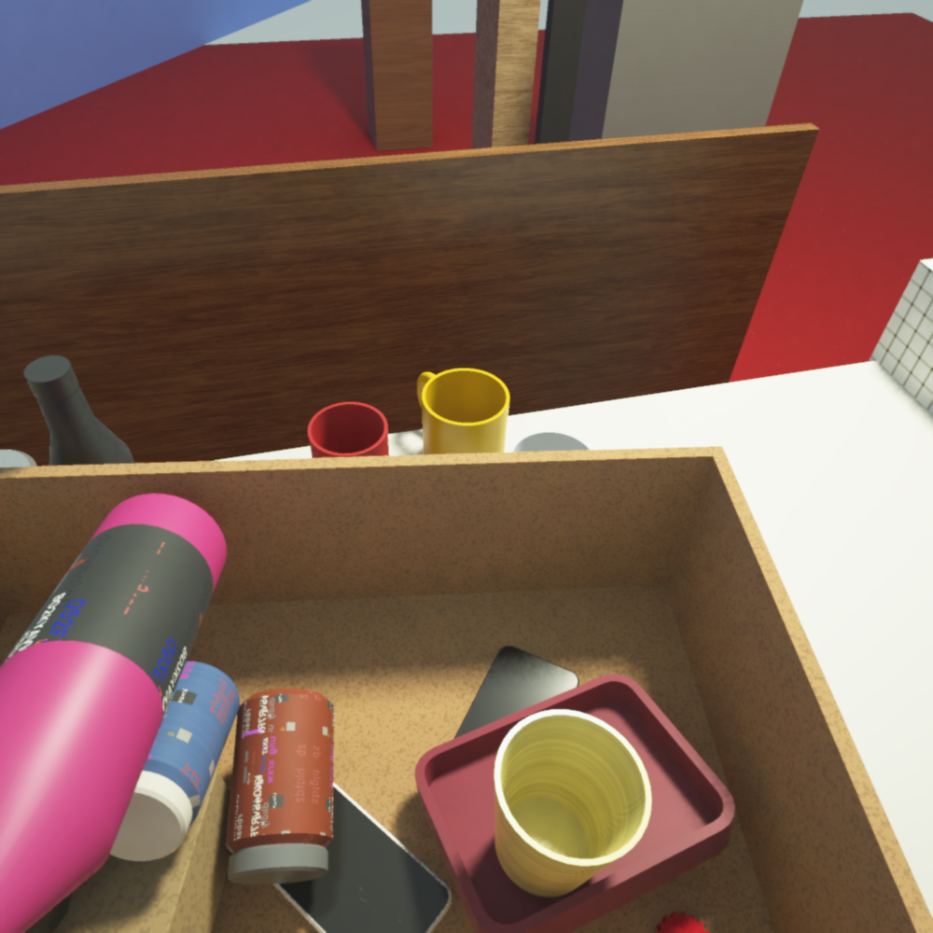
**If you measured from the camera, would the cup at [566, 800] or the jar at [179, 764] be closer?**
Of the cup at [566, 800] and the jar at [179, 764], the camera is closer to the jar.

**If you measured from the camera, would the mug at [465, 406] or the spot at [692, 135] be closer?**
Of the mug at [465, 406] and the spot at [692, 135], the camera is closer to the mug at [465, 406].

**If you measured from the camera, would the spot at [48, 13] or the spot at [498, 543] be closer?**
Of the spot at [48, 13] and the spot at [498, 543], the camera is closer to the spot at [498, 543].

**If you measured from the camera, would the spot at [833, 18] or the spot at [904, 180] be closer?**
Of the spot at [833, 18] and the spot at [904, 180], the camera is closer to the spot at [904, 180].

**If you measured from the camera, would the spot at [559, 41] or the spot at [89, 892] be closer?**
Of the spot at [559, 41] and the spot at [89, 892], the camera is closer to the spot at [89, 892].

**The spot at [833, 18] from the jar at [179, 764], distance?**
The segment joining the spot at [833, 18] and the jar at [179, 764] has a length of 6120 millimeters.

